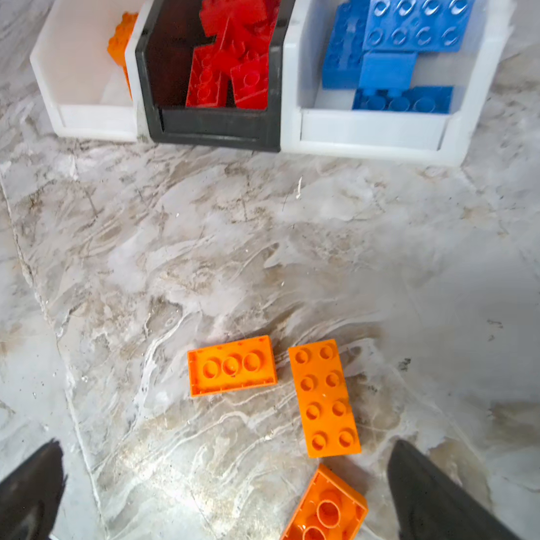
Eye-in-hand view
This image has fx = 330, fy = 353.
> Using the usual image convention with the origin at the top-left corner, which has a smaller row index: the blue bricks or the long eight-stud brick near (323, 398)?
The blue bricks.
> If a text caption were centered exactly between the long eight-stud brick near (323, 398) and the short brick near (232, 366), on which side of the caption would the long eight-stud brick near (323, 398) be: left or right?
Right.
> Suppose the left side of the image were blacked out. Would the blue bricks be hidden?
No.
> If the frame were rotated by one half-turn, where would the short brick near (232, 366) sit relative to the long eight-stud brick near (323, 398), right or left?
Right.
